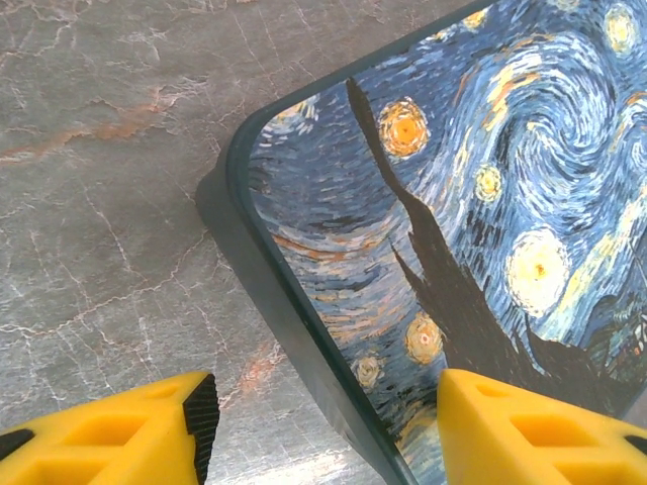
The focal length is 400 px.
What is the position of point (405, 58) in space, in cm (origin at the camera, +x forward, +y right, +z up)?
(9.0, 2.0, 4.2)

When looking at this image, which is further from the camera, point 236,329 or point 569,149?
point 236,329

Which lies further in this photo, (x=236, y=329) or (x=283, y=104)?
(x=236, y=329)

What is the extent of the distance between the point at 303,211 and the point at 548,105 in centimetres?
7.4

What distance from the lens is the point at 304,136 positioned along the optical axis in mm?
83

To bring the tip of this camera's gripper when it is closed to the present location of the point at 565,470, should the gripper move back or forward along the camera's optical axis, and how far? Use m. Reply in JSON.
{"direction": "back", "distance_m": 0.037}

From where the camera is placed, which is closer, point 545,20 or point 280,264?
point 280,264

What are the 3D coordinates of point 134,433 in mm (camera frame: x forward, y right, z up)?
(65, -30, -31)

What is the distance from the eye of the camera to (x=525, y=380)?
104mm

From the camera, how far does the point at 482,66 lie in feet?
0.316

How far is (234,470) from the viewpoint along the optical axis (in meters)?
0.149

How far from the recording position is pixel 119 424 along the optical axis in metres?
0.071

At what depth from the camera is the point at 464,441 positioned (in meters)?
0.078

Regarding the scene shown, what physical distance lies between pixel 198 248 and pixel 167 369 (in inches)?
1.72

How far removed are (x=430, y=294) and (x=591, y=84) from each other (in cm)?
7.7

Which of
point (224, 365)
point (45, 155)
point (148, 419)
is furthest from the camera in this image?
point (224, 365)

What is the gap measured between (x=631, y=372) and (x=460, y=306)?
72 millimetres

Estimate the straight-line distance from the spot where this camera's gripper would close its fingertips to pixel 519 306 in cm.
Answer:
5.5

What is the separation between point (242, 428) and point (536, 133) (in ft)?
0.457

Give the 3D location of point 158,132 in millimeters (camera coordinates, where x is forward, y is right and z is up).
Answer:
(136, -55, 38)

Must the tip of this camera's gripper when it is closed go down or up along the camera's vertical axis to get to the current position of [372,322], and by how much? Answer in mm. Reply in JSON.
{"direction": "up", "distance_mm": 17}

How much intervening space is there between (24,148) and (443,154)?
0.123 m

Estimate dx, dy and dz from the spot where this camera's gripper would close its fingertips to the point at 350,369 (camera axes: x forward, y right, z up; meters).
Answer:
(-0.008, 0.006, 0.008)

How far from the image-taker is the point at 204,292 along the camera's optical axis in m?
0.143

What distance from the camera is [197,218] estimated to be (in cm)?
14.2

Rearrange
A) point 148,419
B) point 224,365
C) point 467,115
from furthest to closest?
point 224,365, point 467,115, point 148,419

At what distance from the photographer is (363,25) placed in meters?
0.167
